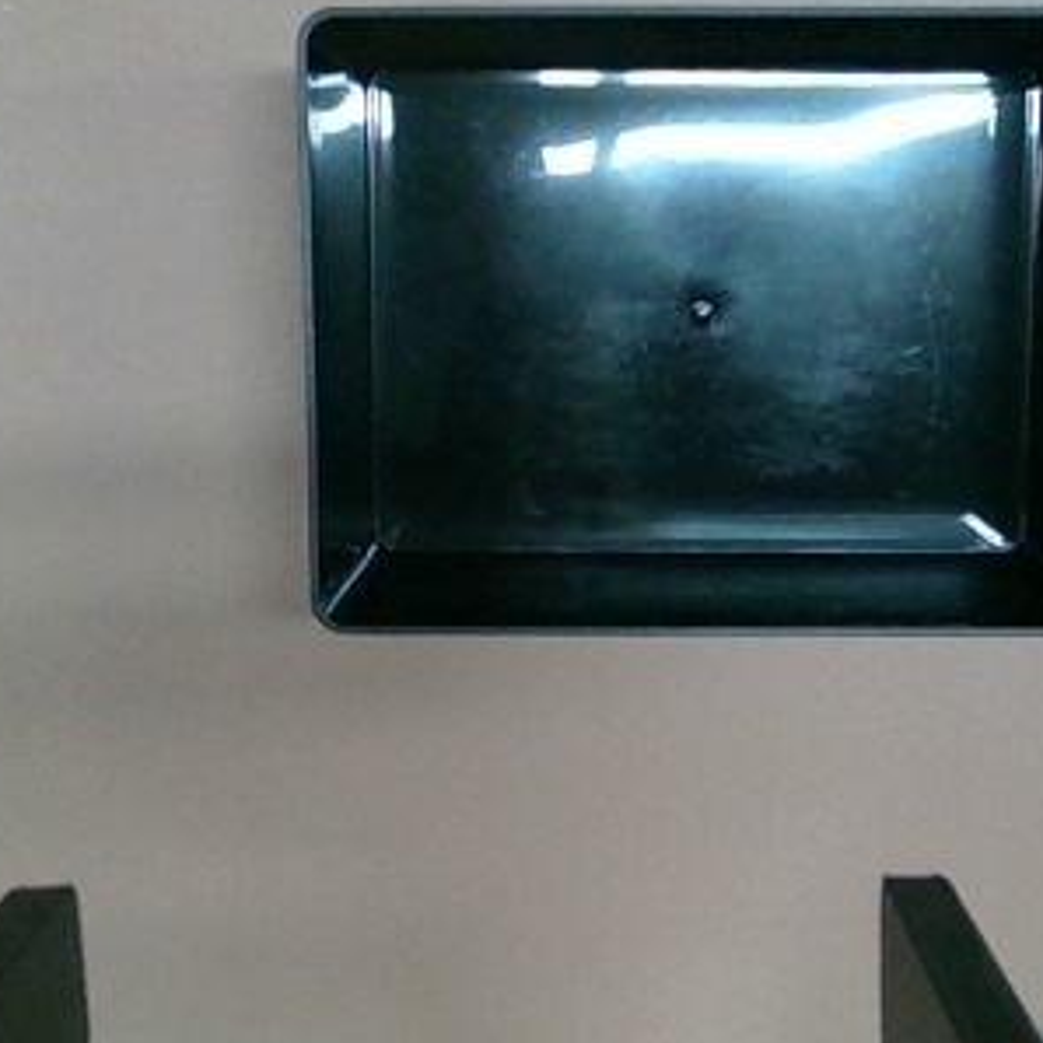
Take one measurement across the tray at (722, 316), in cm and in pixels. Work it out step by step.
Actual span ≈ 25.0 cm
Edges: (724, 12), (724, 628)
Span in pixels = 628 − 12 = 616 px
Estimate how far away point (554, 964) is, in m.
0.657
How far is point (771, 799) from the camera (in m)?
0.645
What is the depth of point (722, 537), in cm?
63.0
